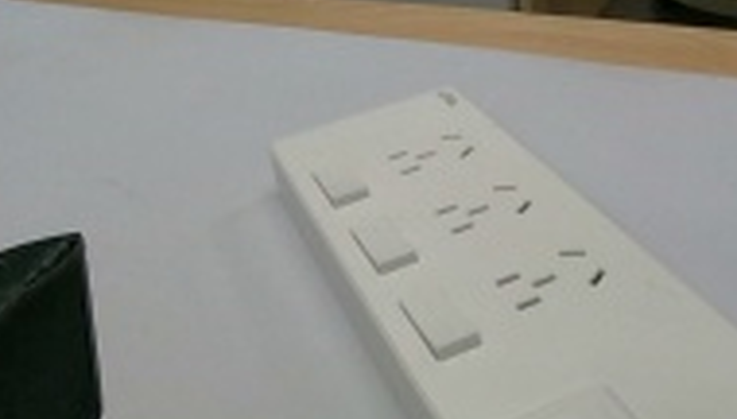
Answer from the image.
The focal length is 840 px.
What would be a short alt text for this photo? White power strip on a pale surface
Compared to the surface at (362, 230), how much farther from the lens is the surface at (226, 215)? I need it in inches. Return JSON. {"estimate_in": 2.8}
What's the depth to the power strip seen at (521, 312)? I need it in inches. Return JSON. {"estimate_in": 9.6}
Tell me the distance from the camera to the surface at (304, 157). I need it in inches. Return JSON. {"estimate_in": 13.3}
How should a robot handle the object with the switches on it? Grip it by its long sides, keeping clear of the switches and the slots, and don't push anything into the slots.
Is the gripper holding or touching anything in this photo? No, nothing can be seen being held or touched by the gripper.
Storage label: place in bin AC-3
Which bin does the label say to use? The label says to use bin AC-3.
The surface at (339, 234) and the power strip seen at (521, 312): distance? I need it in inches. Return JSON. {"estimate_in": 3.0}
